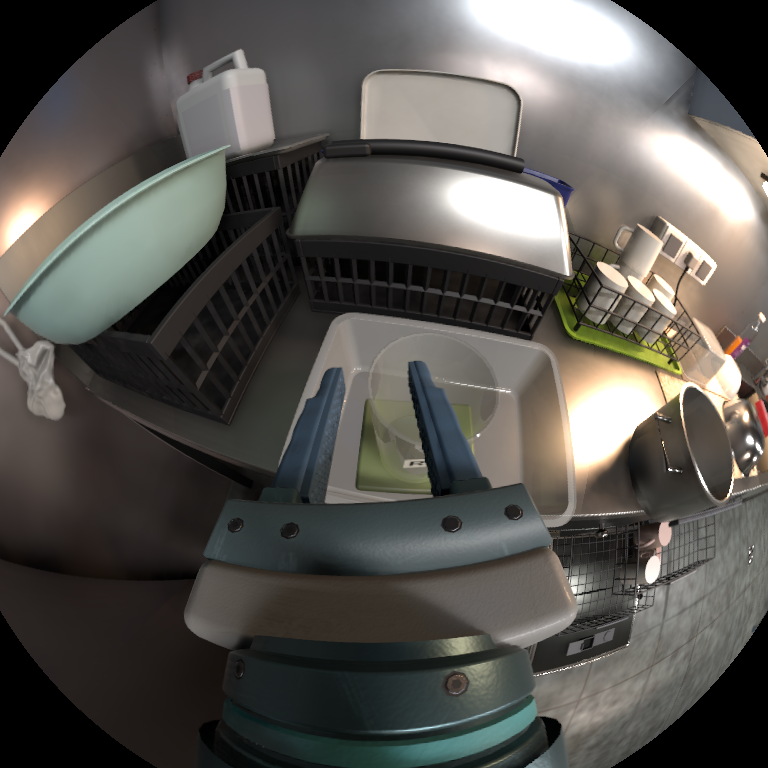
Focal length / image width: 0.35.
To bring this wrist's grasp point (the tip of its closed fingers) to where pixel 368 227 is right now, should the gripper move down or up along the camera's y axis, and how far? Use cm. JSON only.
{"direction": "up", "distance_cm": 19.0}

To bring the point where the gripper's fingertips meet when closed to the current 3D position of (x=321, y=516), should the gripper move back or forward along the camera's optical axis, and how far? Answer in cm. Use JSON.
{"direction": "back", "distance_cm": 11.1}

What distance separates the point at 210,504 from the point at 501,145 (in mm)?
1455

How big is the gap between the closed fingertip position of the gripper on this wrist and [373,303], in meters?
0.248

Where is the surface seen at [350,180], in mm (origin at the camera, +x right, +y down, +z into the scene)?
(-41, -250, 263)

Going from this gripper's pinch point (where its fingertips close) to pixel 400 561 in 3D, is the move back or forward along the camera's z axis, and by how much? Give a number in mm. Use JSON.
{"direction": "back", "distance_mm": 122}

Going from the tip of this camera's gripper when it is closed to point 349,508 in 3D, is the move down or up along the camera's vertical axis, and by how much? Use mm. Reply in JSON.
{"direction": "down", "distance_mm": 35}

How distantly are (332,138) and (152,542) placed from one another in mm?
1247

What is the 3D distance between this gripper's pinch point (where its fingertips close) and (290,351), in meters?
0.253

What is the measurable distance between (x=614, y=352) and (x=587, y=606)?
3.162 feet

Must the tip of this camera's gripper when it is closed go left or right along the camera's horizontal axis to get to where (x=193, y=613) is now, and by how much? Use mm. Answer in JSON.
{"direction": "left", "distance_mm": 34}

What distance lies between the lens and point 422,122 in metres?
0.344

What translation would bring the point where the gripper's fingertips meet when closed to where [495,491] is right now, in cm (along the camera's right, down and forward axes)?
(3.3, 3.2, -10.9)

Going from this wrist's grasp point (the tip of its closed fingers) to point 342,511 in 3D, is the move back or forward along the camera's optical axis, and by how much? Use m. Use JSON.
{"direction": "back", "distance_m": 0.110}

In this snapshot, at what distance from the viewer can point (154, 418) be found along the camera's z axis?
0.313 metres

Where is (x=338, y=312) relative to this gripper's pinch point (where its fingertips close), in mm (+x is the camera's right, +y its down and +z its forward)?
(-68, -109, 247)

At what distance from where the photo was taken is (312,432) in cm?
10.4

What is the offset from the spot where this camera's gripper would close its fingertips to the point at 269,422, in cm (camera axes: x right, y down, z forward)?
(-14.0, 5.4, 14.9)

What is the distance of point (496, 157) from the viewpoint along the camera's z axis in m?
0.234

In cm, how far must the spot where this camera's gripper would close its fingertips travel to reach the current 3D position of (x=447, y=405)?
6.4
